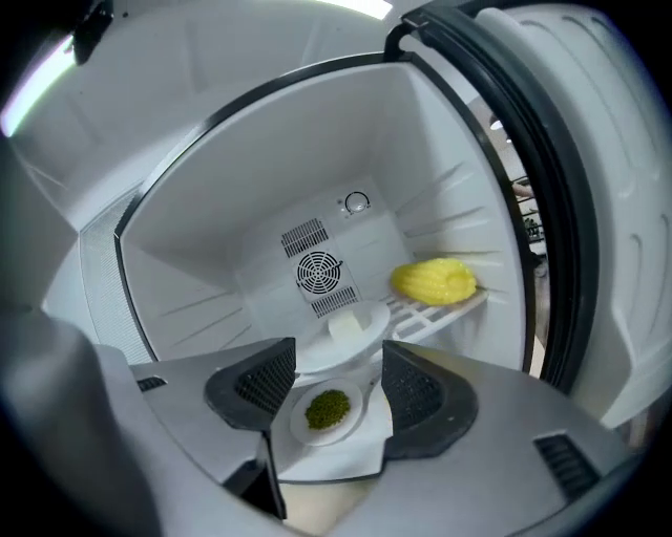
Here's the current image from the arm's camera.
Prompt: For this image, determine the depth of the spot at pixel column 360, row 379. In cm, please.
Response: 28.6 cm

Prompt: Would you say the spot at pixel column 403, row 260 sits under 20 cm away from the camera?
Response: Nope

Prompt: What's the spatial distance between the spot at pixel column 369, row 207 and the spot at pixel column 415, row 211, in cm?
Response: 10.4 cm

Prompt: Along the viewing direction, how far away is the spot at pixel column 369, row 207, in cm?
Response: 28.8 cm

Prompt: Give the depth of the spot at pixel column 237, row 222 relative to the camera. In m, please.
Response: 0.235 m

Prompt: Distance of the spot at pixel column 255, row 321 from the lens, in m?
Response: 0.308 m

